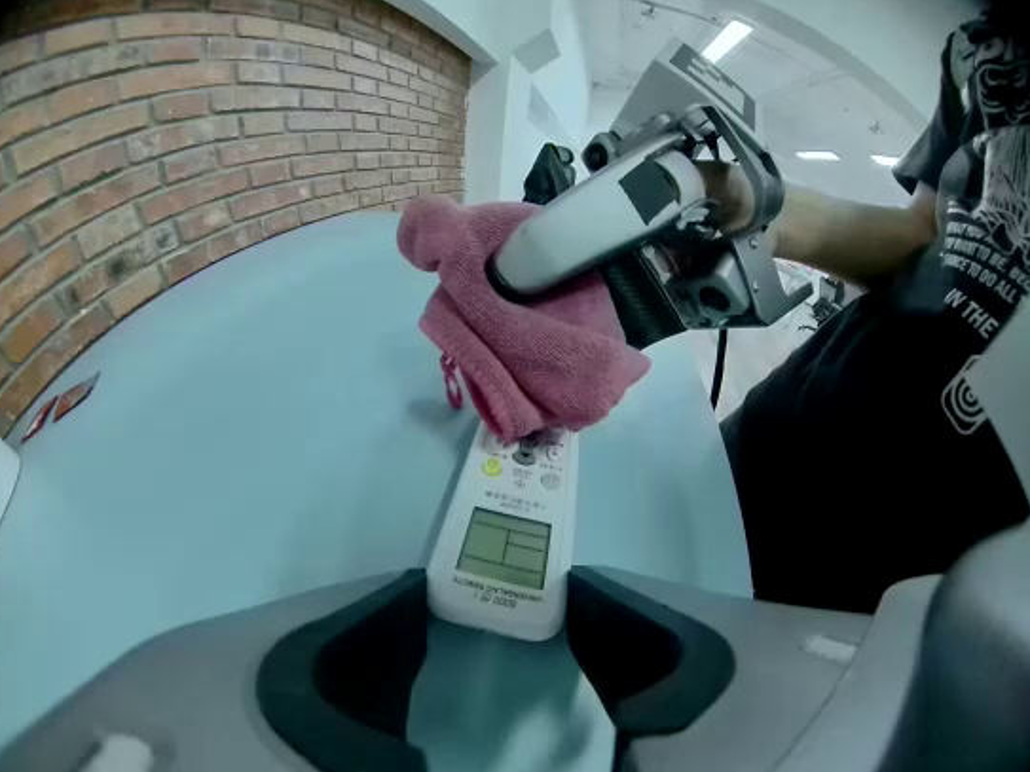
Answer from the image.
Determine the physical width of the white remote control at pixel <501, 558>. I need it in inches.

Maybe 1.9 in.

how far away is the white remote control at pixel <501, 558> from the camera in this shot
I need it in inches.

The camera is 3.7 in from the white remote control at pixel <501, 558>.

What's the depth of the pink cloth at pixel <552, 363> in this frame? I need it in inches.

Roughly 3.9 in from the viewpoint.

